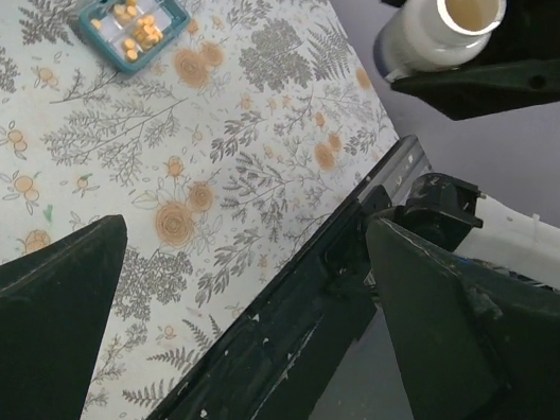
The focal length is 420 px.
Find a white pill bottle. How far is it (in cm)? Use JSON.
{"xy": [443, 24], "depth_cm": 21.4}
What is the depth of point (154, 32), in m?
0.401
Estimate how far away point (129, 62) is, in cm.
38.4
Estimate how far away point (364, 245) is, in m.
0.548
